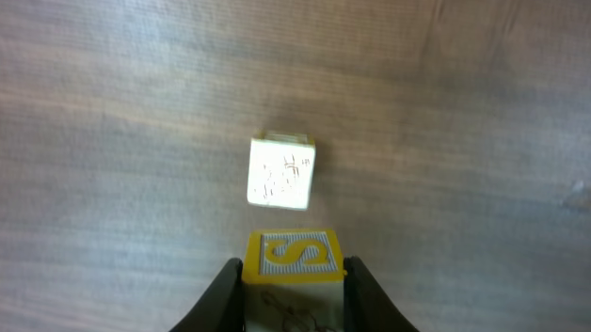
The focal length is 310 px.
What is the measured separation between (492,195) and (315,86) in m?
0.120

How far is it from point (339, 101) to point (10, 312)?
25.6 centimetres

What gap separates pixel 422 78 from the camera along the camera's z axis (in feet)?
0.521

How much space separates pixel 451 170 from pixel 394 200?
35 mm

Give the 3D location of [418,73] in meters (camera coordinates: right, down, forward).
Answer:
(0.064, -0.048, 0.158)

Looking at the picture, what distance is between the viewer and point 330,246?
0.313ft

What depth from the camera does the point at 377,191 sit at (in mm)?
176

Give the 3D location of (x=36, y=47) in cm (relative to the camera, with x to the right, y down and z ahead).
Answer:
(-13.6, -6.2, 15.8)

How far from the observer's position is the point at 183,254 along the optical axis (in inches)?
7.46

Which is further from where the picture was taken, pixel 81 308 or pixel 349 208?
pixel 81 308

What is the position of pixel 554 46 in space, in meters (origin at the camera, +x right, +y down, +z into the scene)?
(0.131, -0.060, 0.153)

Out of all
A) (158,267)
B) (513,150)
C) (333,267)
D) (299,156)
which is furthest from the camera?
(158,267)

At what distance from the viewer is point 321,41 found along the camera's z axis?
0.155 meters

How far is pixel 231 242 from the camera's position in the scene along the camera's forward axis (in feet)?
0.612

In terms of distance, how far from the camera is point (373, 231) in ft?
0.600

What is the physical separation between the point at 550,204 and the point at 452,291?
77 millimetres

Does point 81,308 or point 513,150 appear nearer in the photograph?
point 513,150

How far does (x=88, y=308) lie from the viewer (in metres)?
0.202

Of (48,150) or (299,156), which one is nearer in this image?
(299,156)

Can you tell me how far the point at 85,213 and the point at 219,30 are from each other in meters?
0.135

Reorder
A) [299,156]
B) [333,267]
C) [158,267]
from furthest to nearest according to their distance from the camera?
[158,267]
[299,156]
[333,267]

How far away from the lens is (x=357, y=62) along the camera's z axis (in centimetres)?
15.7
